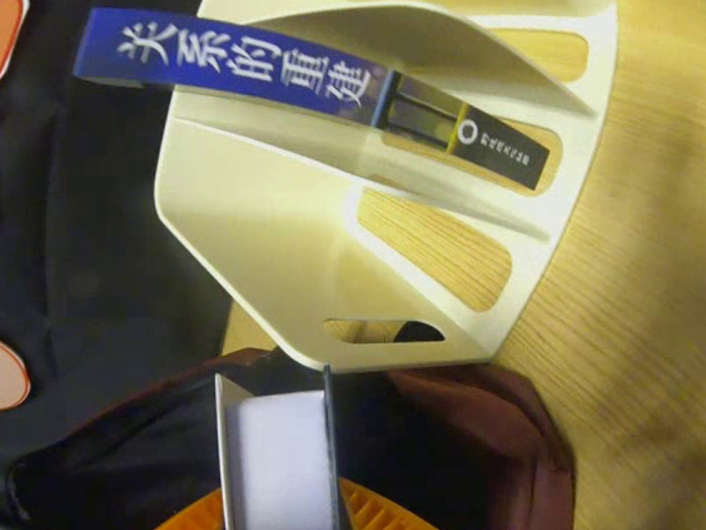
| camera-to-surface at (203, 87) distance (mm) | 114 |
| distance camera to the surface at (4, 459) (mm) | 512 |
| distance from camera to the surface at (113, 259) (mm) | 498 |
